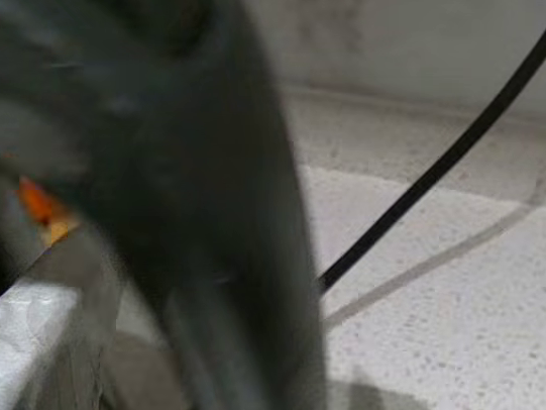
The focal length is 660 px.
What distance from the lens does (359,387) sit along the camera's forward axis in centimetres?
30.5

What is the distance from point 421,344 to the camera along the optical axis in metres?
0.323

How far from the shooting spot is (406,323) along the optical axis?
335 millimetres

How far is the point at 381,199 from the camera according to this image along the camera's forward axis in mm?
404

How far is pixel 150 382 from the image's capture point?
11.99 inches

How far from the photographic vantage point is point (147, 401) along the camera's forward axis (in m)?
0.299

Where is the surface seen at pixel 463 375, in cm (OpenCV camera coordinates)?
(9.3, 8.3, 30.8)

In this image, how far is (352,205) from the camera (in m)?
0.400

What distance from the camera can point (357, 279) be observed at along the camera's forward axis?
358mm

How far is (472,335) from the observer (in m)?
0.325
